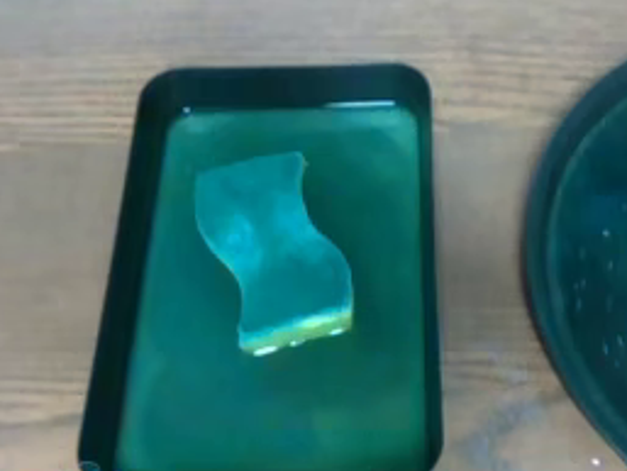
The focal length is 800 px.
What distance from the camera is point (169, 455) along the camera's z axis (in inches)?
17.56

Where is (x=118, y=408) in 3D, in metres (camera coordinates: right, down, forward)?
(-0.107, 0.097, 0.457)

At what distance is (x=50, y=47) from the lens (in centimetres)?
60.8

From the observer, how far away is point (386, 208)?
50.3 cm

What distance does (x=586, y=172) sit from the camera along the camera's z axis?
1.628ft

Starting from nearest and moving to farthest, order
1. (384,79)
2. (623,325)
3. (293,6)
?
(623,325)
(384,79)
(293,6)

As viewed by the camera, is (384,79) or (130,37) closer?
(384,79)

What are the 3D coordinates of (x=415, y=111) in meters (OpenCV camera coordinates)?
(0.070, -0.083, 0.528)

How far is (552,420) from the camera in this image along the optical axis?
429 millimetres

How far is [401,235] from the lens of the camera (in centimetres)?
49.3

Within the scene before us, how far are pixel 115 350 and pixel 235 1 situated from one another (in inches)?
11.25

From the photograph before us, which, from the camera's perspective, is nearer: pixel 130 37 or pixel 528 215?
pixel 528 215

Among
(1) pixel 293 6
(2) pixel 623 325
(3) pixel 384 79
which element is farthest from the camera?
(1) pixel 293 6

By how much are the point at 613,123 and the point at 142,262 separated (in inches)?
12.46

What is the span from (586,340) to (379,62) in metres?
0.248

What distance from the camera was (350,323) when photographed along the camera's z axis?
1.530 feet

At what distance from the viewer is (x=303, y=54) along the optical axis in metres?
0.577

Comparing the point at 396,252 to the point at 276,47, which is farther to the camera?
the point at 276,47

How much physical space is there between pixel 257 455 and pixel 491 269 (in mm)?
175

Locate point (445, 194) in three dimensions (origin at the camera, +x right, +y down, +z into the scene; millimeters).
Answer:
(86, -27, 507)

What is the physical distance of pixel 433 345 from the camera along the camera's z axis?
0.454 meters

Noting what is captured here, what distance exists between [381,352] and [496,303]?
7.5cm

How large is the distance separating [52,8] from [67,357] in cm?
28.6
